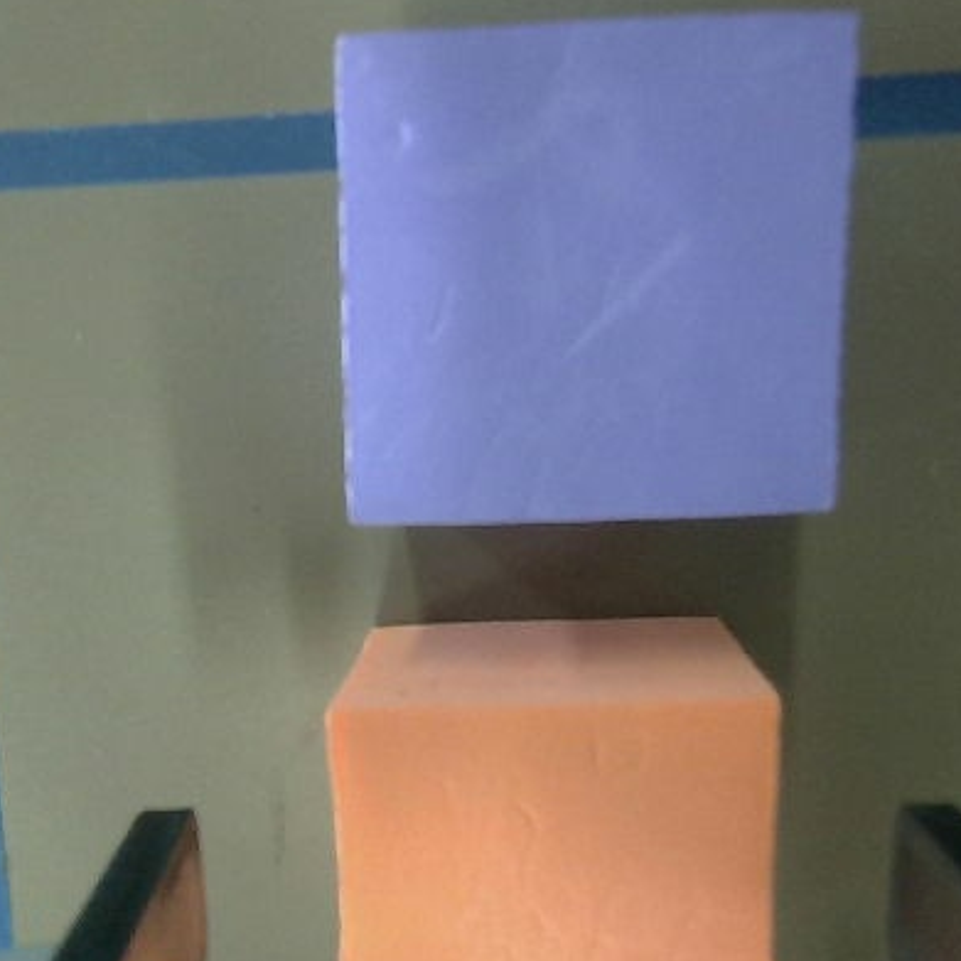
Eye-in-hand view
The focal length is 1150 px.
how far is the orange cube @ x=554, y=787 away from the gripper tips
Close to 0.010 metres.
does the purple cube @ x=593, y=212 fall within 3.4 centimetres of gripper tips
no
